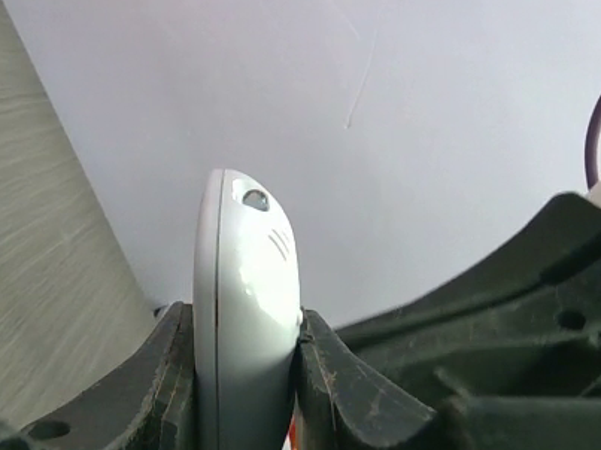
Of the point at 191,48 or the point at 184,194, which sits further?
the point at 184,194

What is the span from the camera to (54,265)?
20.08 inches

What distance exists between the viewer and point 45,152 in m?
0.578

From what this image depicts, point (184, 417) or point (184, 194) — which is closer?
point (184, 417)

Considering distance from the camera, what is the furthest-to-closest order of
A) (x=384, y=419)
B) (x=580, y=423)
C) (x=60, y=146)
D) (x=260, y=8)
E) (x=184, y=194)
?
(x=184, y=194)
(x=260, y=8)
(x=60, y=146)
(x=384, y=419)
(x=580, y=423)

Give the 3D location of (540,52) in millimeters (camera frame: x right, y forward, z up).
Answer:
(273, 693, 196)

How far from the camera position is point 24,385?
0.399 metres

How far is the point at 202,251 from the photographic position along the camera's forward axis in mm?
101

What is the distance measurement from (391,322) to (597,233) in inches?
3.18

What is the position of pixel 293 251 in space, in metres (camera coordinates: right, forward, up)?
(-0.002, 0.112, -0.005)

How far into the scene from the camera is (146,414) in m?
0.078

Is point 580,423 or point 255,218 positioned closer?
point 580,423

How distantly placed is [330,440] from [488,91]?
0.685m

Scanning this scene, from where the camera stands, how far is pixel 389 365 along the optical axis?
0.534ft

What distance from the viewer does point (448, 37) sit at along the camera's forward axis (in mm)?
687

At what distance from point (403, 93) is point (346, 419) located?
661 millimetres

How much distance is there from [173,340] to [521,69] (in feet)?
2.220

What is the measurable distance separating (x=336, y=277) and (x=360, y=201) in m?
0.104

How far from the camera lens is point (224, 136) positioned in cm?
70.0

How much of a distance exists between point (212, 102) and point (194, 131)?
0.135 ft

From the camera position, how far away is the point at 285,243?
110mm

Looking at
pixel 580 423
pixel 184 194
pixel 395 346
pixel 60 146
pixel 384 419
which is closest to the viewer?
pixel 580 423

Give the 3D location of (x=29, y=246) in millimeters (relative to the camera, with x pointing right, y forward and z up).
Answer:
(-230, 479, -18)
